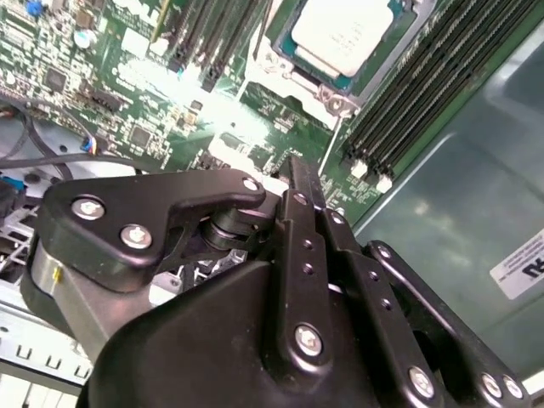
Figure out whether the spot at pixel 276,280 or the spot at pixel 144,131 is nearer the camera.
the spot at pixel 276,280

Tell me the distance from the viewpoint to the spot at pixel 206,226.
11.3 cm

Is the spot at pixel 35,320 in excess of 9 cm from the lens?
yes

How far do you reckon the spot at pixel 276,280 is from the spot at pixel 144,131?
17.6 cm

Say the depth of the spot at pixel 68,325.
8.0 cm

How do the spot at pixel 386,221 and the spot at pixel 83,220 compare, which is closer to the camera?
the spot at pixel 83,220

